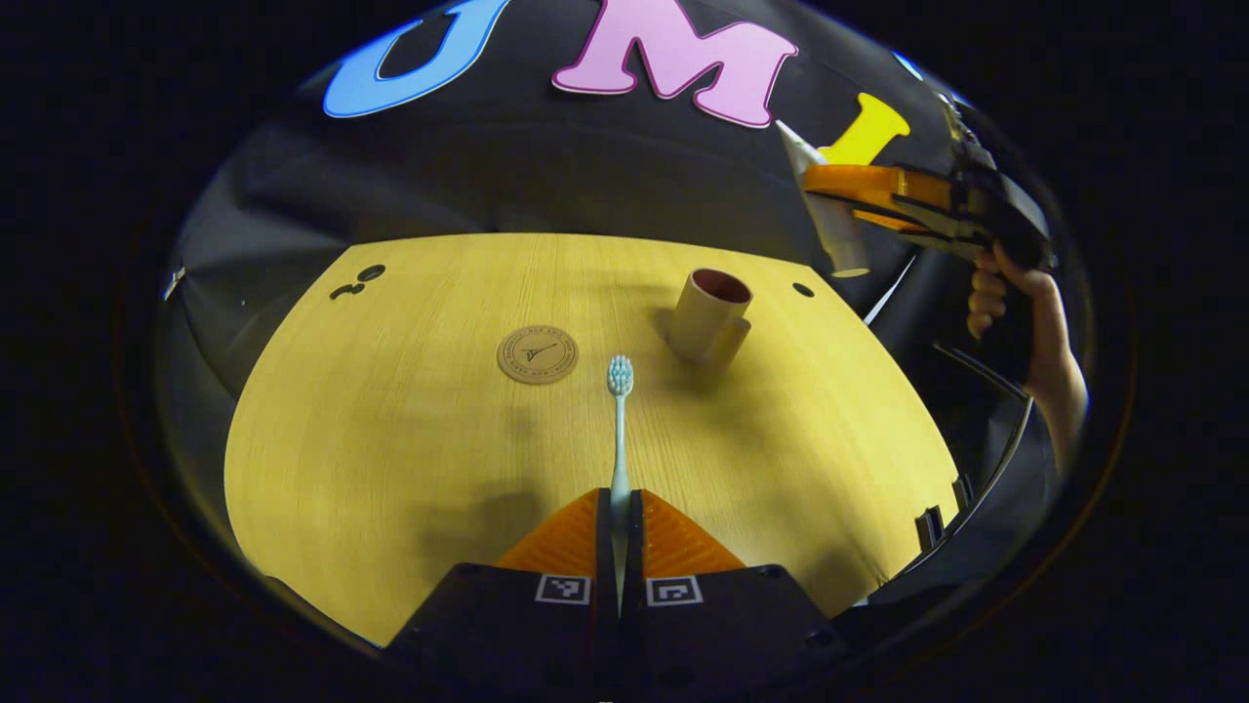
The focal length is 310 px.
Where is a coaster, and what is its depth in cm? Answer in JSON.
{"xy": [537, 353], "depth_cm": 33.2}
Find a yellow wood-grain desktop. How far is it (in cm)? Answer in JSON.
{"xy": [389, 438], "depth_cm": 22.0}
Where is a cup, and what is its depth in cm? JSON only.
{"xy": [711, 314], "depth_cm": 31.3}
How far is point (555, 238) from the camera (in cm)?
53.3
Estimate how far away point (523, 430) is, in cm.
26.4
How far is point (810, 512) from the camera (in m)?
0.228
